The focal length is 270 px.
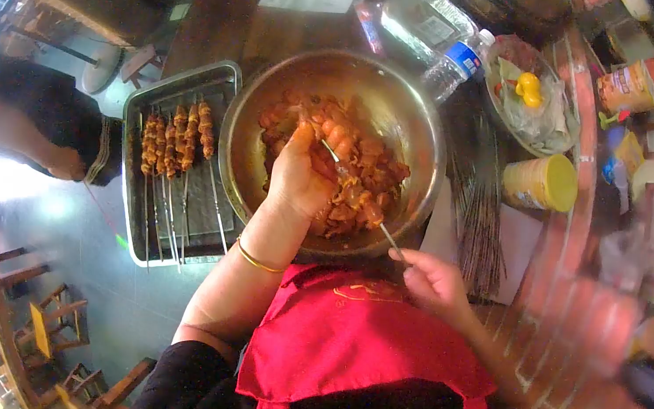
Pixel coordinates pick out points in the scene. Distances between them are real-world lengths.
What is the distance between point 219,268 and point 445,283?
0.270m

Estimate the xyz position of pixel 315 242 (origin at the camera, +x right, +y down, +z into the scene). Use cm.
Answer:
(-1.9, 6.4, 45.8)

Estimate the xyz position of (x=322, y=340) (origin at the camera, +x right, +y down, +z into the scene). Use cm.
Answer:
(-0.3, 11.4, 20.7)

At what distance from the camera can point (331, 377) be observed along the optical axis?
165 millimetres

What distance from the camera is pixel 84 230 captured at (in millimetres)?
1223

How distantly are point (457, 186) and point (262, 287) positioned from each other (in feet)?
1.361

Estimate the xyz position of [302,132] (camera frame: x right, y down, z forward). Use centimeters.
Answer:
(-2.9, -9.0, 32.7)

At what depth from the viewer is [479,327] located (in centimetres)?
27.8

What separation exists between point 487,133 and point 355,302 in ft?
1.552

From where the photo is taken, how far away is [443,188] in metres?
0.496

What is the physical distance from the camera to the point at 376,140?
1.623ft

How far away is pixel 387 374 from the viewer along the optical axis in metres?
0.160

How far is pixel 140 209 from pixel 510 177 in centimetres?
76.6

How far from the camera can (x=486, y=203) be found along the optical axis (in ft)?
1.632

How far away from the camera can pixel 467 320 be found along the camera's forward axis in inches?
10.99

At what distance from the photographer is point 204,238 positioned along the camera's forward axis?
519 millimetres
